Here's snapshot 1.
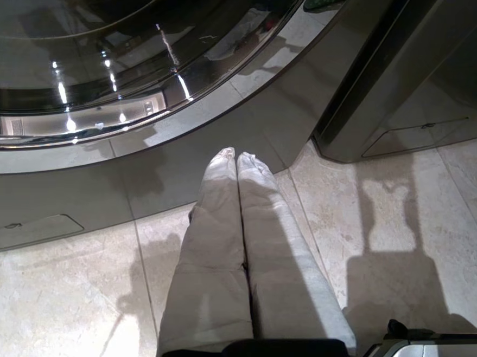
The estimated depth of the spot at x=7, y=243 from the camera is 576 millimeters.
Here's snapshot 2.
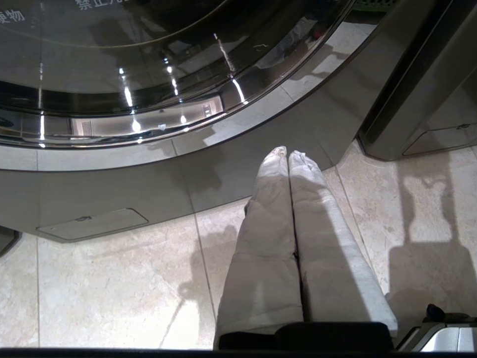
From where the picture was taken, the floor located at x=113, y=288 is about 664 millimeters away.
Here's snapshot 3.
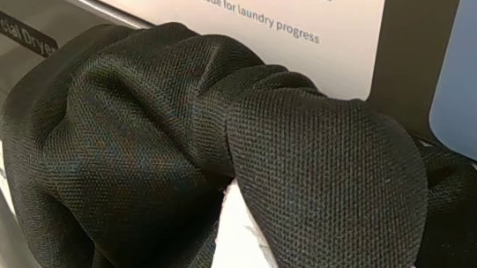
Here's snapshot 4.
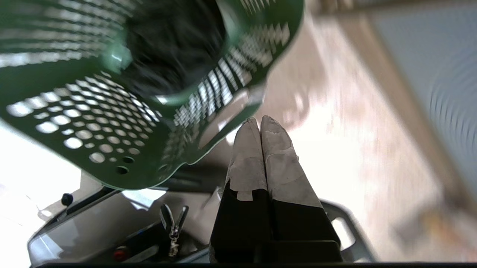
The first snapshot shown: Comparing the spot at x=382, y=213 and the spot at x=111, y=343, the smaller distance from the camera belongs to the spot at x=111, y=343.
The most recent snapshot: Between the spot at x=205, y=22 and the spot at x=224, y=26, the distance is 43 millimeters.
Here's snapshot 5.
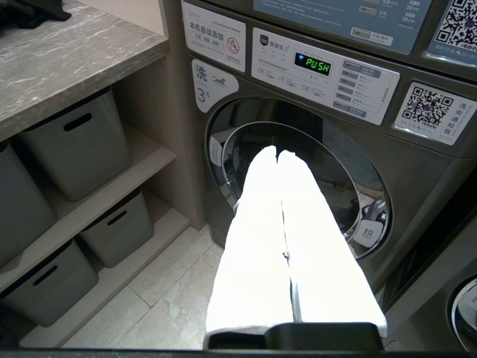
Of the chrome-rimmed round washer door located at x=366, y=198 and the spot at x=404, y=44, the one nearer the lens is the spot at x=404, y=44.
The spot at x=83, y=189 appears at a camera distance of 977 millimeters.
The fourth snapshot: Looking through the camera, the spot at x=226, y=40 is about 548 millimeters away.
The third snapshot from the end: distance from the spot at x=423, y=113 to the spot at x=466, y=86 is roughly 13 millimeters
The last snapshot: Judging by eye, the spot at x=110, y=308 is 1237 millimeters from the camera.
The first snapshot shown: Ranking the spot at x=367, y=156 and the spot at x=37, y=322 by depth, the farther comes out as the spot at x=367, y=156.
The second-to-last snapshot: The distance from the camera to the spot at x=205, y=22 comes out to 528 millimeters.
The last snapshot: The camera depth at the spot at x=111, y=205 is 1026 millimeters.
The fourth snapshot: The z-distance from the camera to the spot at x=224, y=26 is 543 millimeters.
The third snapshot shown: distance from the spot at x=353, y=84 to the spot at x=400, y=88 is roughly 13 millimeters
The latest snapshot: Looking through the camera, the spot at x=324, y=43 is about 535 millimeters away.
